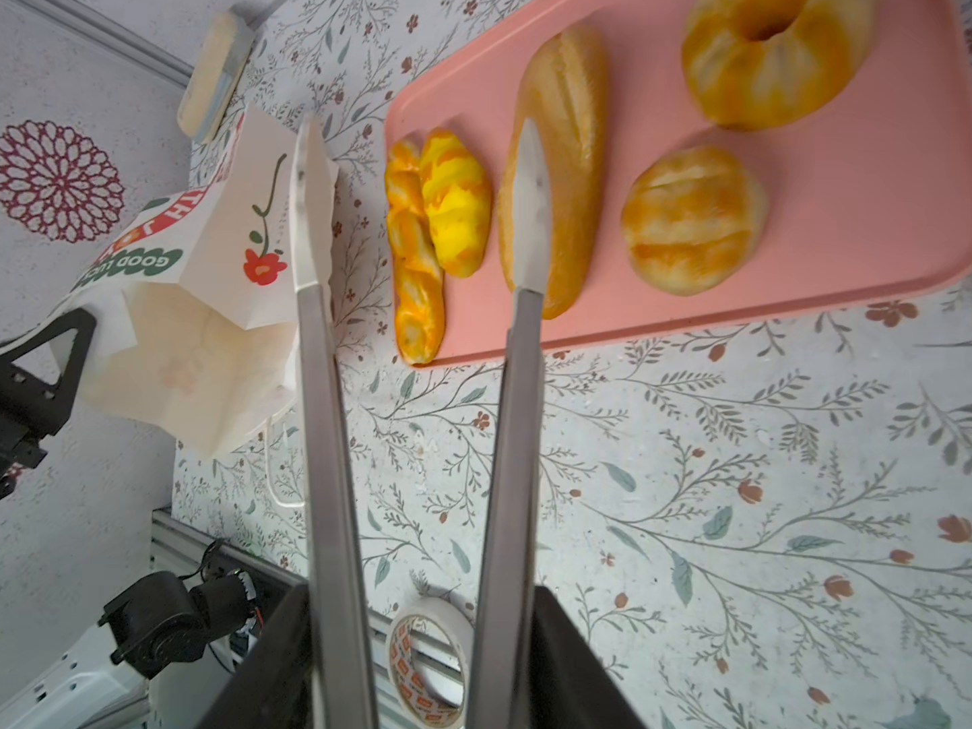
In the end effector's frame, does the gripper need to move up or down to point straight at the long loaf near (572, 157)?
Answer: up
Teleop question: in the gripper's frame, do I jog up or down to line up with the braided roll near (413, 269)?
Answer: down
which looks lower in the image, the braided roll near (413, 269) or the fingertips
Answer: the fingertips
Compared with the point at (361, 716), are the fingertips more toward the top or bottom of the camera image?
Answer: top
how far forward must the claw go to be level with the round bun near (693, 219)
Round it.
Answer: 20 centimetres
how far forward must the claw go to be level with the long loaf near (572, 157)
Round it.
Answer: 26 centimetres
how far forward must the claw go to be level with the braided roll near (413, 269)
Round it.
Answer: 34 centimetres
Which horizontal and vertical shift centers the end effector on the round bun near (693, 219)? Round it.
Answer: right by 16 centimetres, up by 4 centimetres
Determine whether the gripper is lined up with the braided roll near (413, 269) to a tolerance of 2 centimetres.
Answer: no
